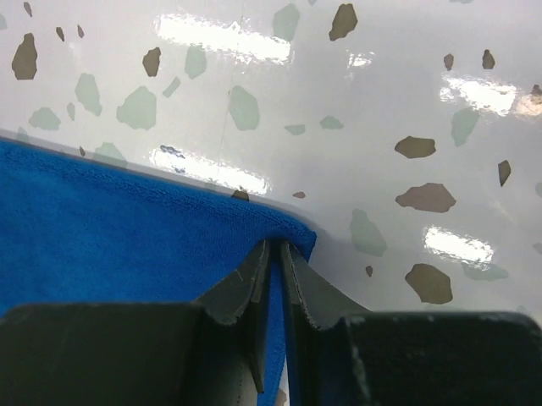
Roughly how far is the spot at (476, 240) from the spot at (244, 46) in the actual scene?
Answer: 11.8 centimeters
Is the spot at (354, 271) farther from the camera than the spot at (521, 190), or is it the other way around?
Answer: the spot at (354, 271)
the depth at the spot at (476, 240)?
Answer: 12.9 centimeters
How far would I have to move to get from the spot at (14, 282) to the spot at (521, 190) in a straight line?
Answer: 27.9 centimeters
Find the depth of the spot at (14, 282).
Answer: 21.2 centimeters
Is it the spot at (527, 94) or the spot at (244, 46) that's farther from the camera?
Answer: the spot at (244, 46)
